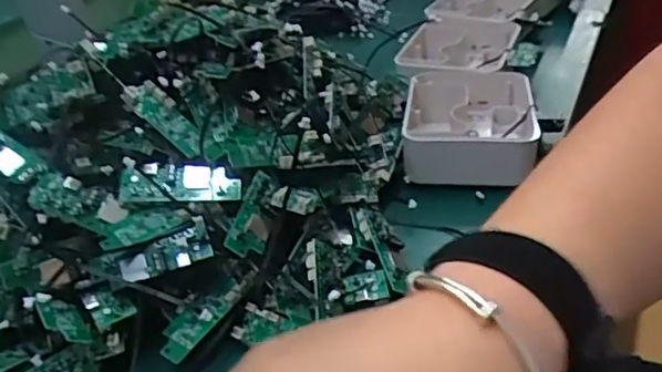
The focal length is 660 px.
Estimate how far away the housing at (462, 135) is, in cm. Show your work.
Opposite edges: (401, 129), (541, 130)
True span ≈ 11.4 cm
Span in the image = √((541 - 401)² + (130 - 129)²) = 140 px
Depth = focal length · true span / span in the image = 660 · 11.4 / 140 = 53.7 cm
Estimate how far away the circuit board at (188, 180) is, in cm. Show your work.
Opposite edges: (119, 183), (241, 181)
True span ≈ 7.4 cm
Span in the image = √((241 - 119)² + (183 - 181)²) = 122 px
Depth = focal length · true span / span in the image = 660 · 7.4 / 122 = 40.0 cm
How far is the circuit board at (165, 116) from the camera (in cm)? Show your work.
Opposite edges: (132, 86), (200, 155)
True span ≈ 6.2 cm
Span in the image = √((200 - 132)² + (155 - 86)²) = 97 px
Depth = focal length · true span / span in the image = 660 · 6.2 / 97 = 42.2 cm
